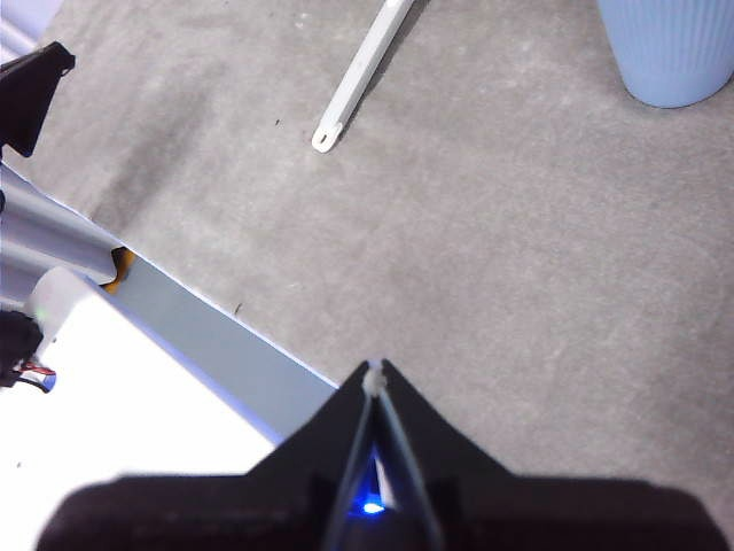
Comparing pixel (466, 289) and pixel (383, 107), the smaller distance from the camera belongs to pixel (466, 289).
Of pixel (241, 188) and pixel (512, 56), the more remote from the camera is pixel (241, 188).
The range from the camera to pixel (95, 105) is 0.567 m.
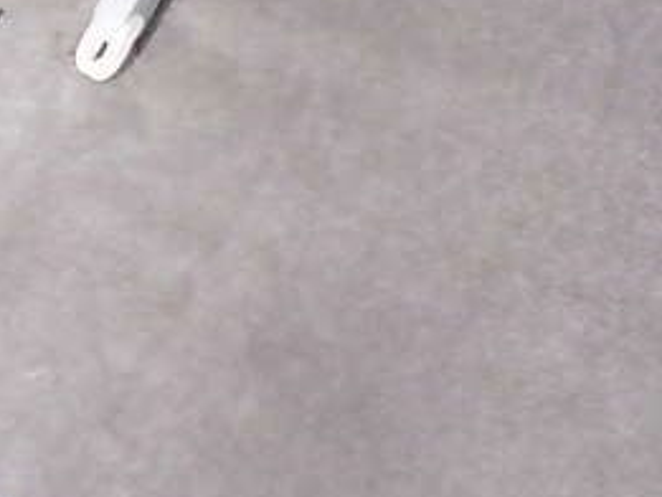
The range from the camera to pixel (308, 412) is 0.315 m.
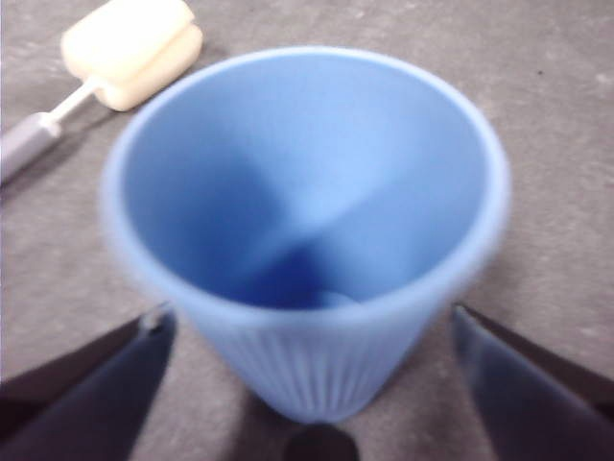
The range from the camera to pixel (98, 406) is 0.073 m.
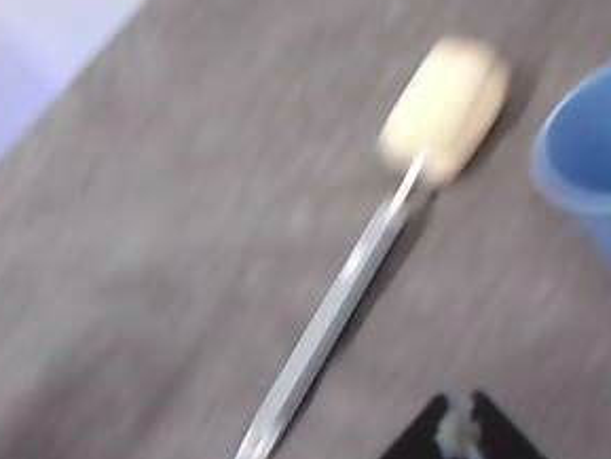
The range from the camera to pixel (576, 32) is 0.577 m.
